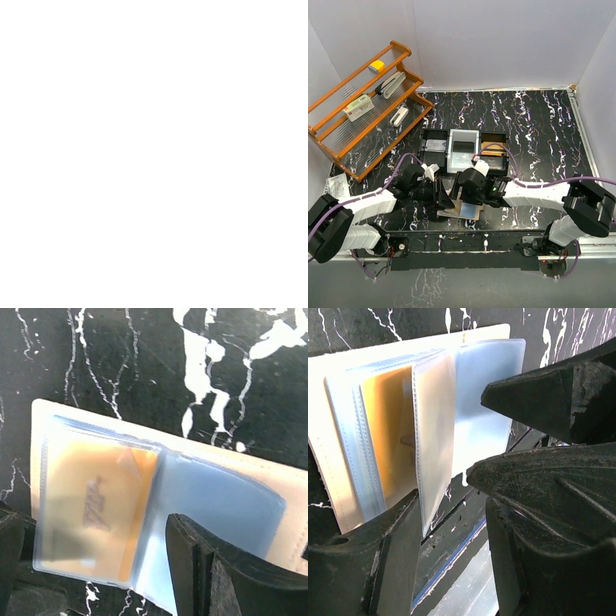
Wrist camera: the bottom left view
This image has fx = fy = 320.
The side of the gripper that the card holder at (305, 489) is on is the right.
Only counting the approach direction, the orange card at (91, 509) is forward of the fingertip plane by 2.1 cm.
